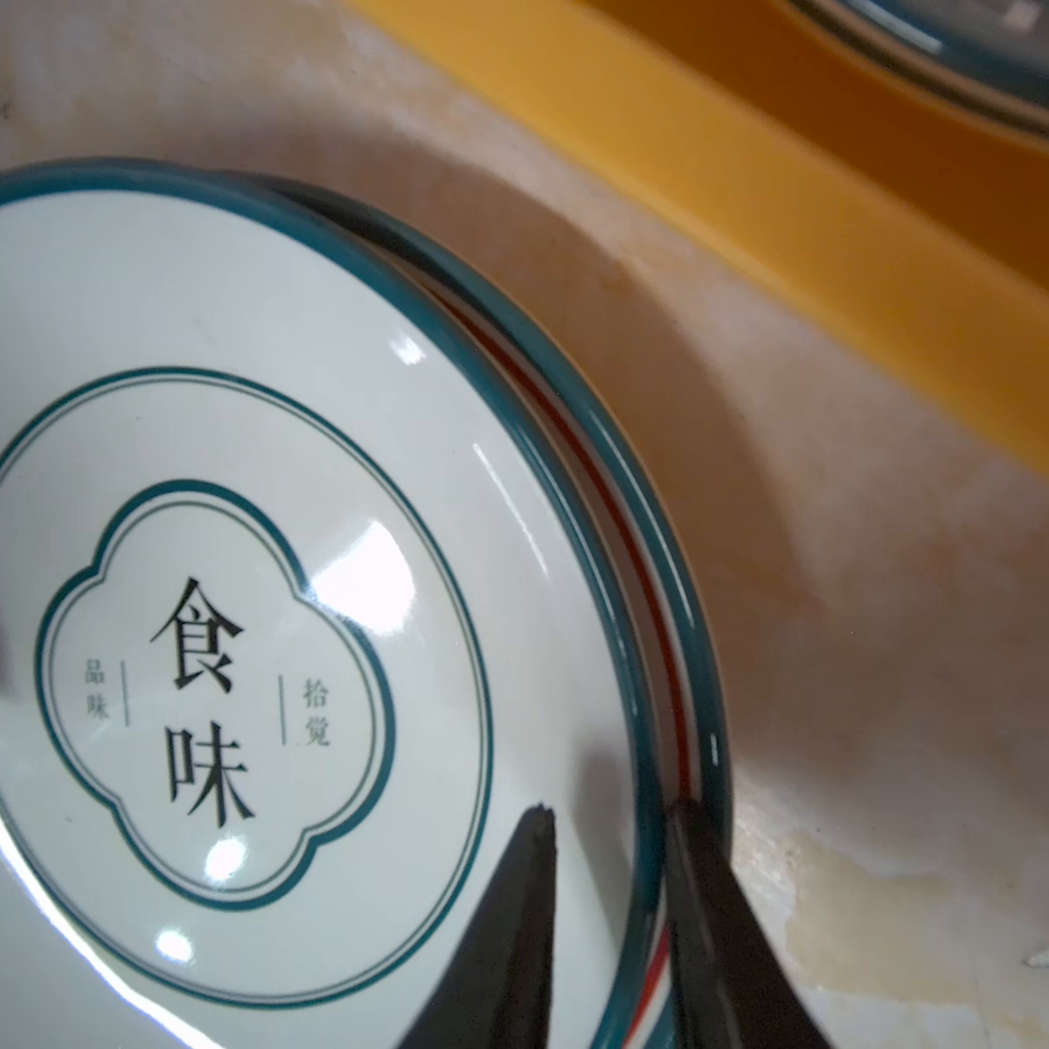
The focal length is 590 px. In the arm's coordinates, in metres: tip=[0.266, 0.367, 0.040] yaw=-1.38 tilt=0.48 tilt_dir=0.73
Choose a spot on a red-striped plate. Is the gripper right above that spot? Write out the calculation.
Red-striped plate: pixel (665, 653)
Where the gripper would land: (607, 820)
Gap right in the picture ≈ 0.011 m
Gap up in the picture ≈ 0.029 m
Picture right, in the arm's axes = (cos(yaw), sin(yaw)) = (cos(-1.38), sin(-1.38)) = (0.190, -0.982)
Picture up, in the arm's axes = (-sin(yaw), cos(yaw)) = (0.982, 0.190)
Move = gap right × picture right + gap up × picture up = 0.011 × (0.190, -0.982) + 0.029 × (0.982, 0.190) = (0.031, -0.005) m
New position = tip + move = (0.266, 0.367) + (0.031, -0.005) = (0.297, 0.362) m
Distance to move = √(0.031² + (-0.005)²) = 0.031 m
Lined up (within 0.02 m)? 0.031 ≥ 0.02, so no
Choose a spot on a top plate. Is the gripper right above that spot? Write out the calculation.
Top plate: pixel (227, 509)
Where the gripper would land: (607, 820)
Gap right in the picture ≈ -0.080 m
Gap up in the picture ≈ 0.047 m
Picture right, in the arm's axes = (cos(yaw), sin(yaw)) = (cos(-1.38), sin(-1.38)) = (0.190, -0.982)
Picture up, in the arm's axes = (-sin(yaw), cos(yaw)) = (0.982, 0.190)
Move = gap right × picture right + gap up × picture up = -0.080 × (0.190, -0.982) + 0.047 × (0.982, 0.190) = (0.031, 0.087) m
New position = tip + move = (0.266, 0.367) + (0.031, 0.087) = (0.297, 0.454) m
Distance to move = √(0.031² + 0.087²) = 0.092 m
Lined up (within 0.02 m)? 0.092 ≥ 0.02, so no
